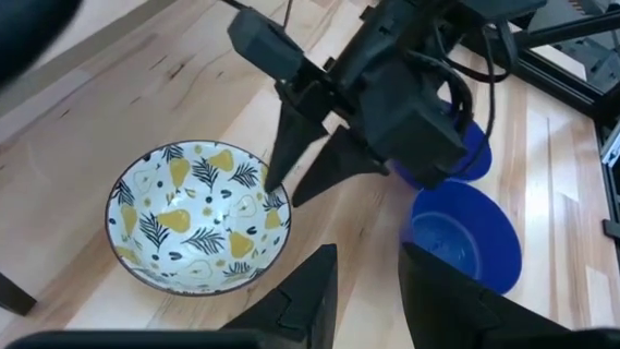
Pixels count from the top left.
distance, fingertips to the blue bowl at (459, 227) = 31 centimeters.
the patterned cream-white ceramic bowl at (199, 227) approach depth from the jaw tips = 17 centimeters.
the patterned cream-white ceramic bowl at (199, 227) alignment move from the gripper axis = 12 centimeters left, 6 centimeters down.
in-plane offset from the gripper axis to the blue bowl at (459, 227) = 12 centimeters right, 11 centimeters down.
